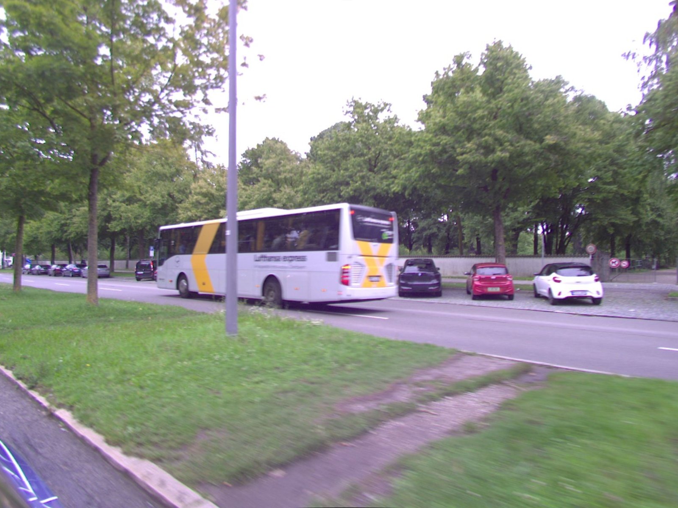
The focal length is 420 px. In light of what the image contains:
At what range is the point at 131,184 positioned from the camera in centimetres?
1222

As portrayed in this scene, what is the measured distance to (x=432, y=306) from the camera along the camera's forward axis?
610 inches

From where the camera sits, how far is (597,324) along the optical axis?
10521 mm

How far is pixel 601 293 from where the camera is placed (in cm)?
1458

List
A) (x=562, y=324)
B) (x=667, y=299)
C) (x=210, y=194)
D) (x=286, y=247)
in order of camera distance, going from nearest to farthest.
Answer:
(x=562, y=324), (x=286, y=247), (x=667, y=299), (x=210, y=194)

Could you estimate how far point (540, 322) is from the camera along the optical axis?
34.9ft

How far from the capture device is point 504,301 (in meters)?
16.8

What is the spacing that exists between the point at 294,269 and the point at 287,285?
2.65ft

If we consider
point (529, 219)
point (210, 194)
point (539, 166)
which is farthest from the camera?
point (210, 194)

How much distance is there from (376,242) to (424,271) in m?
2.28

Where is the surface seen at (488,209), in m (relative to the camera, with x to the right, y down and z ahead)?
(7.89, -2.30, 22.09)

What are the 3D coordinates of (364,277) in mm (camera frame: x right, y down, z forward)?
(660, 602, 11025)

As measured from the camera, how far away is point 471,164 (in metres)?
21.1

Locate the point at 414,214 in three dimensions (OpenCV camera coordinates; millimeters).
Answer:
(2205, -1135, 12333)

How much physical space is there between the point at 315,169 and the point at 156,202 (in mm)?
19576

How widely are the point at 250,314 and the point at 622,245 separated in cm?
6711

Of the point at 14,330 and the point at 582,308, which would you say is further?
the point at 582,308

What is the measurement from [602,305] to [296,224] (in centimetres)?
1142

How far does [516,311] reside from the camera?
13.8 m

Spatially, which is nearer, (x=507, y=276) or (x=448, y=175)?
(x=507, y=276)

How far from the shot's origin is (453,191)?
21.8m

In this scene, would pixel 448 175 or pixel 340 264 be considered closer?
pixel 340 264

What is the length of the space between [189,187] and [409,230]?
1272 inches
